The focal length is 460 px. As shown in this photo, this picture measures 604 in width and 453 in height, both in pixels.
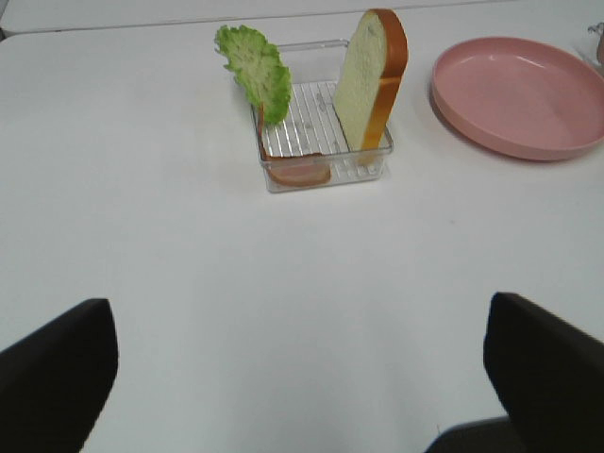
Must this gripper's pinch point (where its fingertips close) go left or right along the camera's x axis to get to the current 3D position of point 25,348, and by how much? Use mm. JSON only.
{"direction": "left", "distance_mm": 53}

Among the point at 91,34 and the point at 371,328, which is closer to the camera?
the point at 371,328

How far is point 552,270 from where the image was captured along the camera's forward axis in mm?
431

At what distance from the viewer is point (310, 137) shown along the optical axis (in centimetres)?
53.3

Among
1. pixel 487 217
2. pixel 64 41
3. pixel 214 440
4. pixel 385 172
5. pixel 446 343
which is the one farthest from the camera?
pixel 64 41

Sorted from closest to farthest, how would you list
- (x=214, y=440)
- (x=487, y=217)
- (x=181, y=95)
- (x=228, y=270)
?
1. (x=214, y=440)
2. (x=228, y=270)
3. (x=487, y=217)
4. (x=181, y=95)

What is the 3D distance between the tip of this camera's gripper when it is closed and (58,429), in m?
0.057

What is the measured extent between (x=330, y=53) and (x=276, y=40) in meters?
0.111

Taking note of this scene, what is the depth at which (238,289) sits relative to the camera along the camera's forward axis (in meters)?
0.409

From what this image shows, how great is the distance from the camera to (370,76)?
45.5 centimetres

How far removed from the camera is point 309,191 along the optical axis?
48.3cm

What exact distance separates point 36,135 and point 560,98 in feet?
2.020

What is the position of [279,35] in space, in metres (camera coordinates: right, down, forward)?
(-0.029, -0.240, 0.659)

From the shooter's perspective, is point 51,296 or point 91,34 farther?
point 91,34

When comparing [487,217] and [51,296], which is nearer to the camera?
[51,296]

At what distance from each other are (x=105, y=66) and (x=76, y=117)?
0.098 m

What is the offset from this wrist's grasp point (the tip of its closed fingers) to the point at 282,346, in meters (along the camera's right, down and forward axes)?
(-0.014, 0.082, 0.257)

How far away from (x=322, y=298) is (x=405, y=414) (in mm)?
111

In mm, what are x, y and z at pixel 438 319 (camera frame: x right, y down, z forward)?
(117, 96, 397)

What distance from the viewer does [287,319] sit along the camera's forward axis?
1.288 ft

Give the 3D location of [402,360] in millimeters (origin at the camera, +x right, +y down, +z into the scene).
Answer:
(82, 123, 374)

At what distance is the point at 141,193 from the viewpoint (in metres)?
0.473

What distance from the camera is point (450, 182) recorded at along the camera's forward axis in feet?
1.626

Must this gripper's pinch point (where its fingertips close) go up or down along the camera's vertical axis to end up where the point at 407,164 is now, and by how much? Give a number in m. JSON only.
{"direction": "up", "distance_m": 0.077}

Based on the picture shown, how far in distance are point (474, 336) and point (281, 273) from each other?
17.1 centimetres

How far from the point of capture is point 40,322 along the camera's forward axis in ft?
1.264
